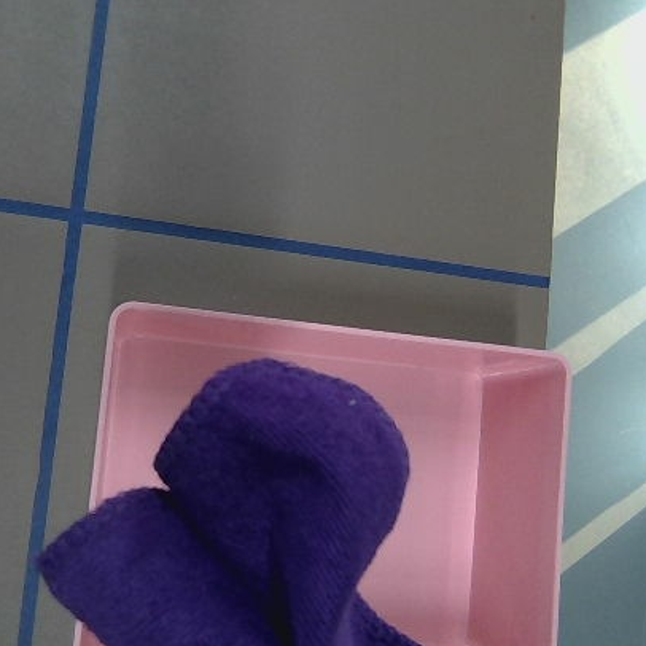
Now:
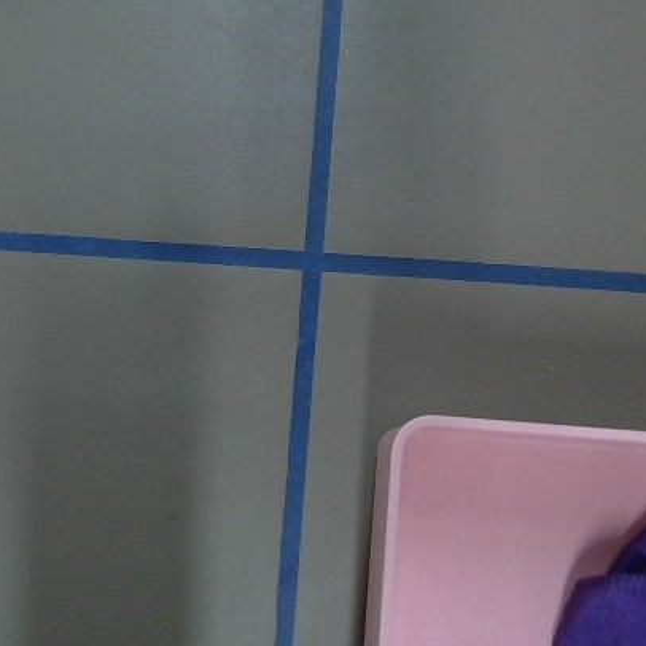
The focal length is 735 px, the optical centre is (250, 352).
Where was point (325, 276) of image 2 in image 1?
[85, 227]
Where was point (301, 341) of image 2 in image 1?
[65, 270]
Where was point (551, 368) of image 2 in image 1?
[235, 298]
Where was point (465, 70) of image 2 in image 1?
[186, 95]
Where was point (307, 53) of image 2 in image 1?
[78, 70]
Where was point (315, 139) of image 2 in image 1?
[81, 130]
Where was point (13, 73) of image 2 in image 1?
out of view
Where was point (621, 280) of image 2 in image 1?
[281, 243]
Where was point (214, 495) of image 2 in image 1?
out of view
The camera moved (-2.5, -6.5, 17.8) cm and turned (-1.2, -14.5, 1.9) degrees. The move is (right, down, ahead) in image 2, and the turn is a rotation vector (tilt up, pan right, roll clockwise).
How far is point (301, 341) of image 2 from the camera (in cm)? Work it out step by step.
In image 1: (65, 270)
Lens distortion: small
Corrected for the turn = (65, 270) rotated by (1.2, 14.5, -1.9) degrees = (252, 260)
Parallax in y = 260 - 341 = -81 px
Pixels from centre = 260 - 352 = -92 px
Depth = (focal length * move down - pixels from centre * move ahead) / parallax = (735 * (-6.5) - (-92) * 17.8) / (-81) = (-4777.5 - (-1637.6)) / (-81) = -3139.9 / (-81) = 38.8 cm
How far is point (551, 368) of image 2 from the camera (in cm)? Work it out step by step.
In image 1: (235, 298)
Lens distortion: small
Corrected for the turn = (235, 298) rotated by (1.2, 14.5, -1.9) degrees = (422, 278)
Parallax in x = 422 - 551 = -129 px
Pixels from centre = 422 - 250 = 172 px
Depth = (focal length * move right - pixels from centre * move ahead) / parallax = (735 * (-2.5) - 172 * 17.8) / (-129) = (-1837.5 - 3061.6) / (-129) = -4899.1 / (-129) = 38.0 cm
